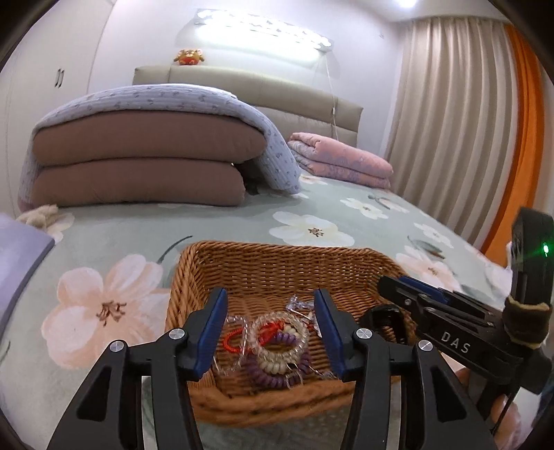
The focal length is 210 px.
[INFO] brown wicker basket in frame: true
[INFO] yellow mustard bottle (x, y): no yellow mustard bottle visible
